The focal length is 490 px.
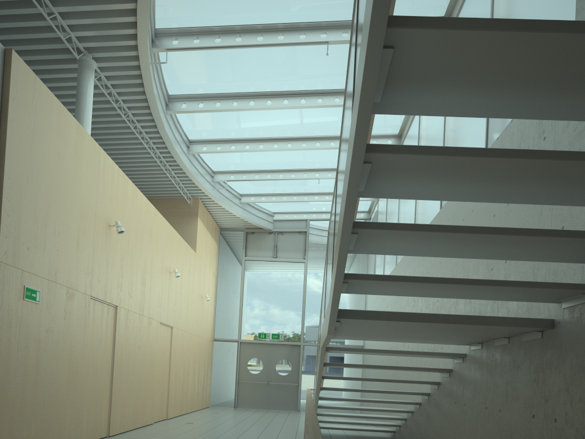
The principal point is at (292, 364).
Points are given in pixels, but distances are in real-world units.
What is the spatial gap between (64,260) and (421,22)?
5428 mm

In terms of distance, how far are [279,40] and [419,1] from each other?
75.7 inches

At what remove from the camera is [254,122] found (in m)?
9.54

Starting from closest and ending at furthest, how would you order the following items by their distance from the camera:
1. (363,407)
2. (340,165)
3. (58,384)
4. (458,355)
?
(340,165), (458,355), (58,384), (363,407)

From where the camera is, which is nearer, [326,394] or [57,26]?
[57,26]

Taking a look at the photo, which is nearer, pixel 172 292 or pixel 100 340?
pixel 100 340

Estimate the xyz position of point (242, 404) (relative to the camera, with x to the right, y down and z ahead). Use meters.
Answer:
(-1.58, 1.25, 15.31)

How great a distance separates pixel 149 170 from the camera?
10.7 metres

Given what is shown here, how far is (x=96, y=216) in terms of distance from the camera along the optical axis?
21.9 feet

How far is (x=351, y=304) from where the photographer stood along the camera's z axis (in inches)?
600

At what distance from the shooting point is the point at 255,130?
9844 millimetres

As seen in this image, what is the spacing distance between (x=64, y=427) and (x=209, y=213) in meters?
9.35

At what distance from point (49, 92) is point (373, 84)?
523 cm

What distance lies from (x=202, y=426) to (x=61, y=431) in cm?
390

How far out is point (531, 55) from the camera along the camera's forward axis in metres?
1.56

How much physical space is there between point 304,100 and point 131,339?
5.28 metres

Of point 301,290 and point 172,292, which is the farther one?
point 301,290

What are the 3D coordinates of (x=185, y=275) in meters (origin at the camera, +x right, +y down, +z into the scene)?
(-2.53, -2.12, 11.54)

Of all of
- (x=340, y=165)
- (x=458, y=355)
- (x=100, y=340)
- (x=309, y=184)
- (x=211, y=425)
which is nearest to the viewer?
(x=340, y=165)

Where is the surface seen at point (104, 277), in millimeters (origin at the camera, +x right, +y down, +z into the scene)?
(-2720, -1265, 7035)

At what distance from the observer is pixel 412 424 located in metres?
7.64

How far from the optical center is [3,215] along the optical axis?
15.4 ft

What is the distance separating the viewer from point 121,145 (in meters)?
9.37
